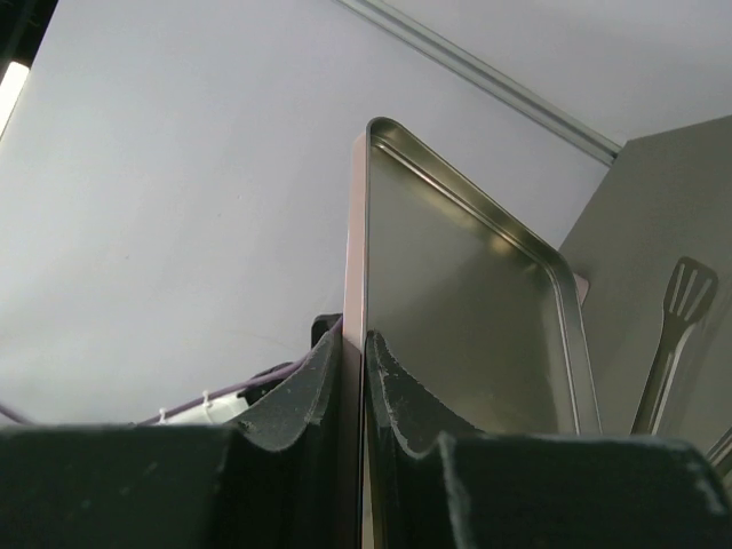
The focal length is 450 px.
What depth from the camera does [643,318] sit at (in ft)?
1.503

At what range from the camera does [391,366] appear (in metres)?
0.108

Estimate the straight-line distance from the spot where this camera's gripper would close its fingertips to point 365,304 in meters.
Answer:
0.016

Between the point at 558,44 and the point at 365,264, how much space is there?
0.561m

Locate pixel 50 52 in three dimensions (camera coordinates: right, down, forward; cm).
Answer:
(-52.7, -37.9, 74.1)

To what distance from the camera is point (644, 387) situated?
15.09 inches

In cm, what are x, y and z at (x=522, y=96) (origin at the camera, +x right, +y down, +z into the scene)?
(25.9, -30.1, 73.9)

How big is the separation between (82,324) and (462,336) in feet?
2.795

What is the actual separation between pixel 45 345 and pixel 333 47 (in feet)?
2.480

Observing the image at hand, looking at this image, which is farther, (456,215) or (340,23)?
(340,23)

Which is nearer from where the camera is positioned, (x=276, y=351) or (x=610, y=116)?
(x=610, y=116)

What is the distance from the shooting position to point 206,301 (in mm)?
817

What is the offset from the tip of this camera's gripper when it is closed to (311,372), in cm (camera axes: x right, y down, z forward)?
(-0.9, 0.1, -4.6)

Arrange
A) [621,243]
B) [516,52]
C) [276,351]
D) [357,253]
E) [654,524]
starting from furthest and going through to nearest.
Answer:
[276,351]
[516,52]
[621,243]
[357,253]
[654,524]

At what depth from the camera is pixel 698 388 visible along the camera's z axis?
35.6 centimetres

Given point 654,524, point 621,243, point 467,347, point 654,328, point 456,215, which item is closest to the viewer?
point 654,524

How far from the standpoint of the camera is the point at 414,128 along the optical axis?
764 mm

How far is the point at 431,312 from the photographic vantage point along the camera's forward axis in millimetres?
184

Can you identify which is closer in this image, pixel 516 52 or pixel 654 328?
pixel 654 328

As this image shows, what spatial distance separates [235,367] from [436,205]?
27.92 inches

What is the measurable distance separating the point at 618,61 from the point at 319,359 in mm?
585

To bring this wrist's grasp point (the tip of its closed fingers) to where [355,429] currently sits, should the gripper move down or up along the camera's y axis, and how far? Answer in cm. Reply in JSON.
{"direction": "down", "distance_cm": 1.9}

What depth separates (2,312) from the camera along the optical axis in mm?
822

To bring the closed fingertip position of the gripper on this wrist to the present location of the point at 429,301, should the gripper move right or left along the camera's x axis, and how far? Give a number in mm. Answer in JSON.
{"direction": "right", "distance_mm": 30}

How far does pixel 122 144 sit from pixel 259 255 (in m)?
0.301

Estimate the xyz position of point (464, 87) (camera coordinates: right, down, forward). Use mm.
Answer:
(167, -322, 753)

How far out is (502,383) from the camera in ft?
0.664
